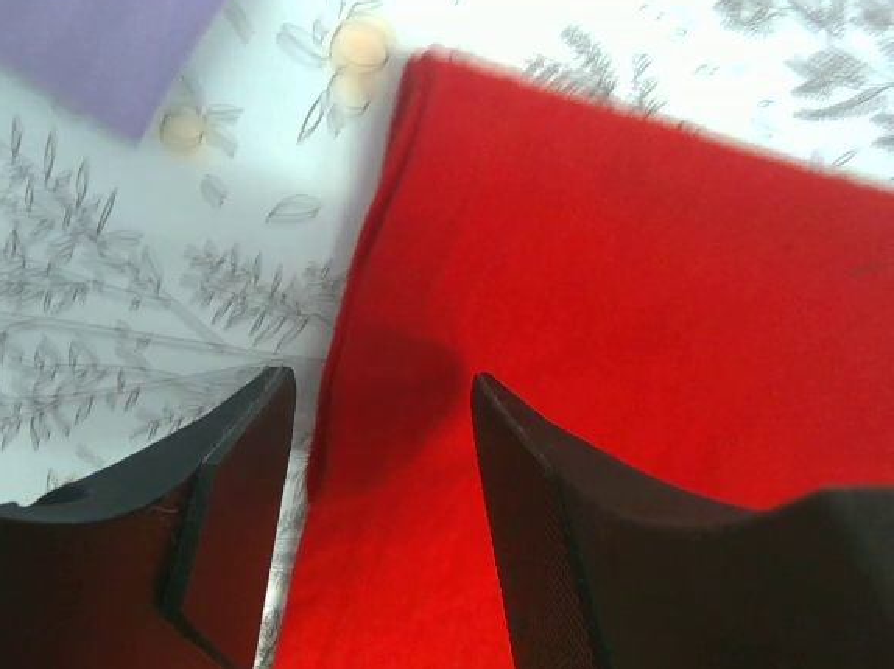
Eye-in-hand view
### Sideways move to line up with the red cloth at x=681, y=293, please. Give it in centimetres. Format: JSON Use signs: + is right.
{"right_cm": 8.2}

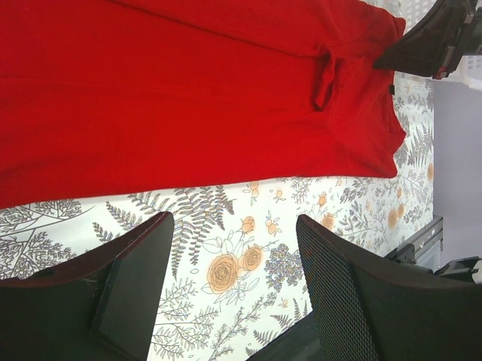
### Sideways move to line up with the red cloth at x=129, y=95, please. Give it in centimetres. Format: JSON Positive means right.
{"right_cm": -8.1}

